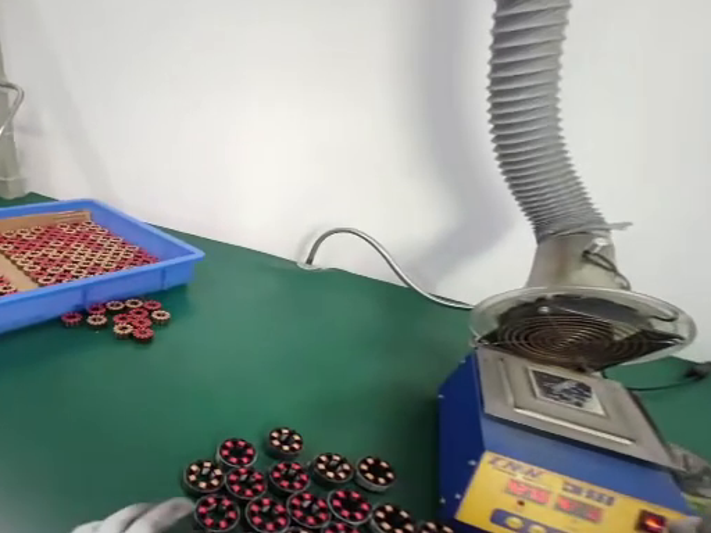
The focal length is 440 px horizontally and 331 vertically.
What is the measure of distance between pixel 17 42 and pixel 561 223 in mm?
1091

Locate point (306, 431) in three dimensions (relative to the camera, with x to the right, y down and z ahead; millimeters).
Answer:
(-48, 233, 469)

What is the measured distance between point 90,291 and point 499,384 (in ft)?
1.627

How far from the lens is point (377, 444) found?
0.484 meters

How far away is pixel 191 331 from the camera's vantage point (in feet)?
1.922

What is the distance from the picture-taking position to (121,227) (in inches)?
29.90

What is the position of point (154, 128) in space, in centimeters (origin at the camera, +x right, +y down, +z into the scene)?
(-39.4, -37.6, 84.6)

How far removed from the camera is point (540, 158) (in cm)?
65.4

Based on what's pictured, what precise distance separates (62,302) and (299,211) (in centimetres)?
51.0

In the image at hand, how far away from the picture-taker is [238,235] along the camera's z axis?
923mm

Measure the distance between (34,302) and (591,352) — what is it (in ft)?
2.072

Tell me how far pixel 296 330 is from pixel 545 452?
340 millimetres

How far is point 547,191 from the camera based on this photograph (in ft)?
2.168

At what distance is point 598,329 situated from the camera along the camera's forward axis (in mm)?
539

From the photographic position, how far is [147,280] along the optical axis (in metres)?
0.602

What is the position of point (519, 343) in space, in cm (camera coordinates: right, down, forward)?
(17.0, 11.6, 57.7)

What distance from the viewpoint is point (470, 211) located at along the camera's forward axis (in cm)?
84.7
